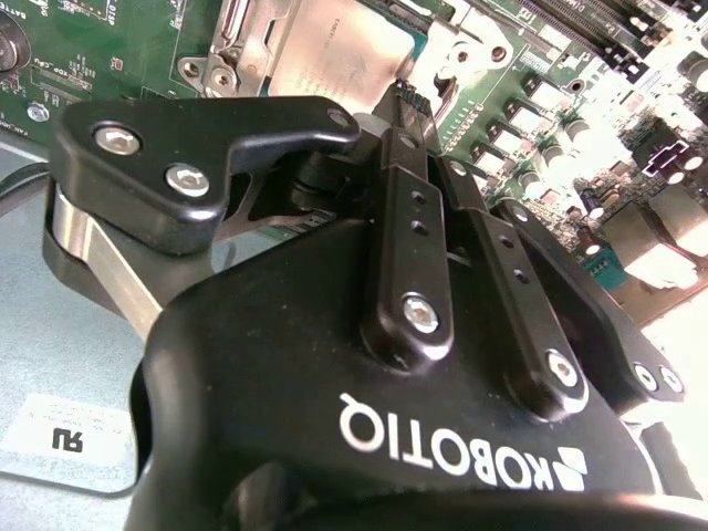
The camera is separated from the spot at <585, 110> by 163 mm.
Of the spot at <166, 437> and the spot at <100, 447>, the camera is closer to the spot at <166, 437>.
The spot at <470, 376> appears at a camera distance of 66 mm.
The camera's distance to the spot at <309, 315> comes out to 63 mm.
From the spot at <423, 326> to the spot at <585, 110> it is 142 mm.
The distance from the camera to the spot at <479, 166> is 174 mm.
